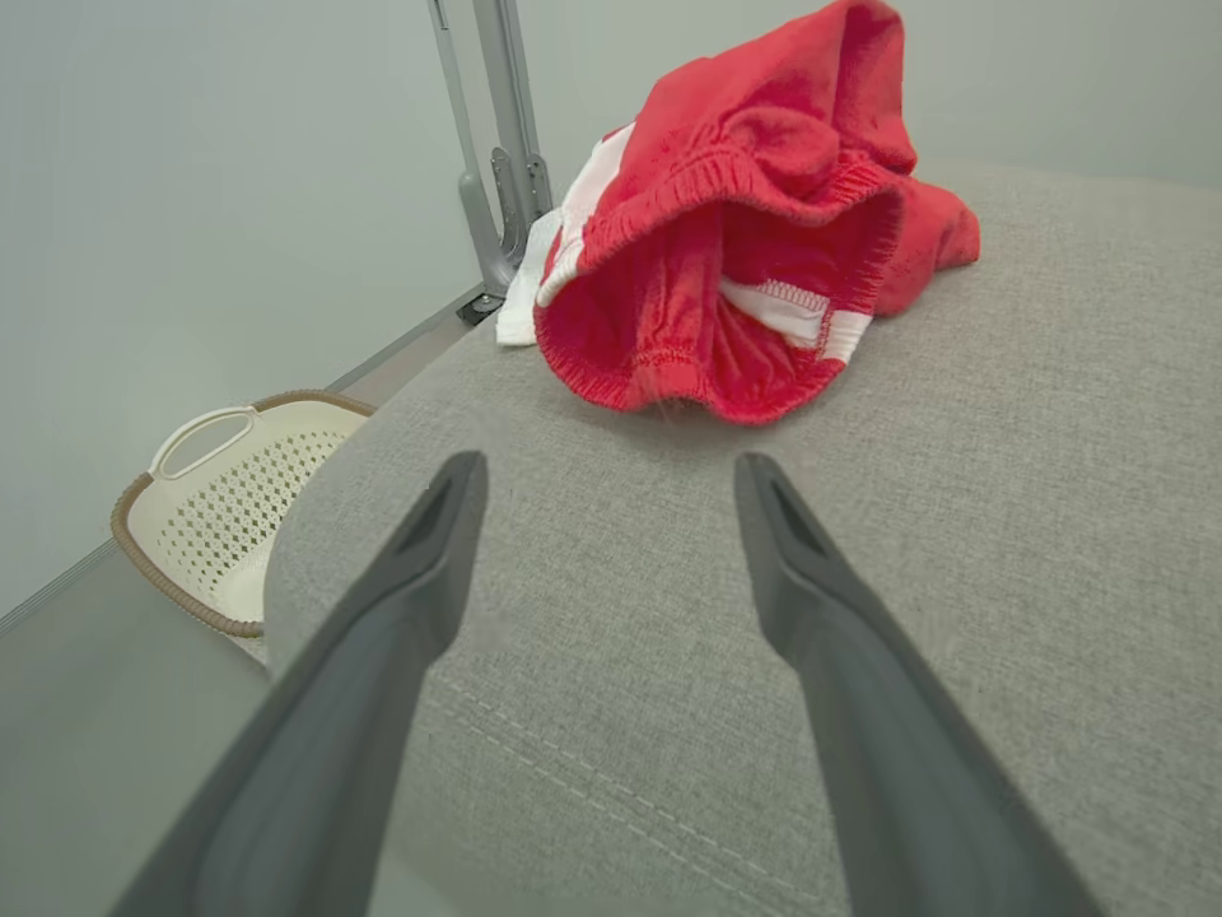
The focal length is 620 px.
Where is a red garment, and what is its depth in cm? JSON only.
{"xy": [752, 233], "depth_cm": 24.0}
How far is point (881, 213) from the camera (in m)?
0.220
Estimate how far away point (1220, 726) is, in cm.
14.5
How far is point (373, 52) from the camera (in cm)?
71.5
